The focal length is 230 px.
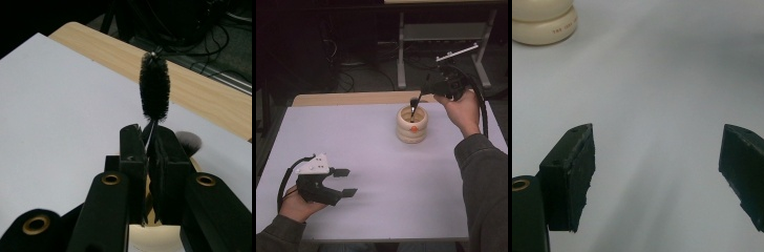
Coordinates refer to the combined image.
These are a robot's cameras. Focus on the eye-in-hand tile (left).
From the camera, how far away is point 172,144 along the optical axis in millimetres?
89

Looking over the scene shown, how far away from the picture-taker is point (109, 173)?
0.075 metres

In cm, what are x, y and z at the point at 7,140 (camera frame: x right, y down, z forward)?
(-20.7, 2.5, 39.4)

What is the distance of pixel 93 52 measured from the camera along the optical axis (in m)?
0.520

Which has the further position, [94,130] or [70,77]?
[70,77]

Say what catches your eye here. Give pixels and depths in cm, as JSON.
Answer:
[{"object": "black bottle brush", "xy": [154, 91], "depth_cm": 9.3}]

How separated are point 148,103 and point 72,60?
425 millimetres

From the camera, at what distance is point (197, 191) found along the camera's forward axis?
6.7 cm

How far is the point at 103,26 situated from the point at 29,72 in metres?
0.991

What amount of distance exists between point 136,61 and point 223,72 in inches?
36.73

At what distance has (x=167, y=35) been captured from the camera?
4.586ft

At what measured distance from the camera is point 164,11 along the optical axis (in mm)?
1297

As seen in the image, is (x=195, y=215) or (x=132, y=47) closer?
(x=195, y=215)

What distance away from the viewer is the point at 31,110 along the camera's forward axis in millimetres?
423

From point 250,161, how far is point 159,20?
123.4cm

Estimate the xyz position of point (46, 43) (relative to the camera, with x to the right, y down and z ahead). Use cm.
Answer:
(-18.7, -19.4, 53.2)

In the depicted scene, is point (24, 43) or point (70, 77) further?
point (24, 43)

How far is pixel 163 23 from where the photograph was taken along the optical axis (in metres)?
1.353
